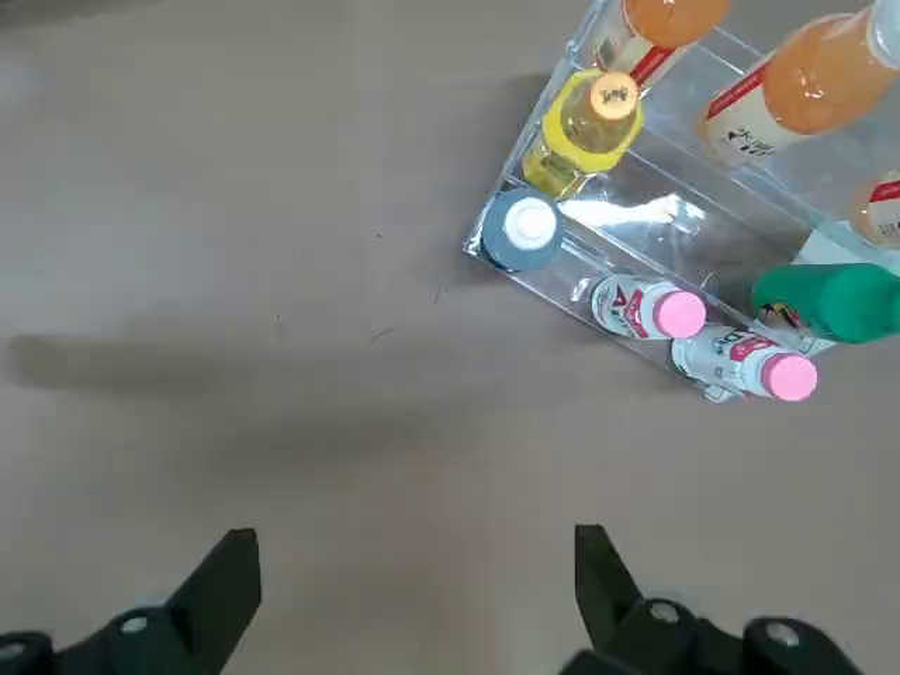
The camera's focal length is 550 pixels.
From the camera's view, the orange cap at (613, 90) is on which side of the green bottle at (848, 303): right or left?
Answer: left
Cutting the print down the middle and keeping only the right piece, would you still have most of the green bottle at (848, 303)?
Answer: yes
